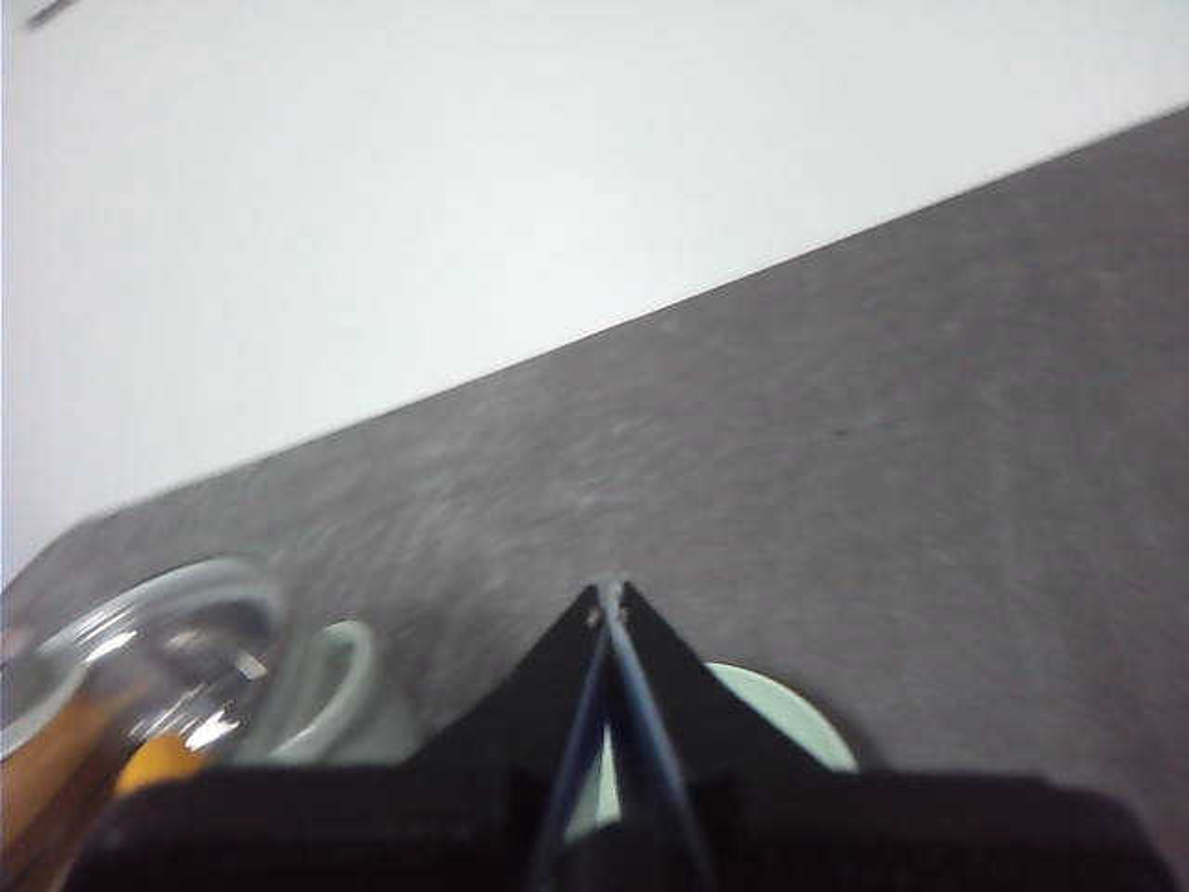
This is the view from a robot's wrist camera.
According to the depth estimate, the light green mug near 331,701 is 14.9 inches from the camera.
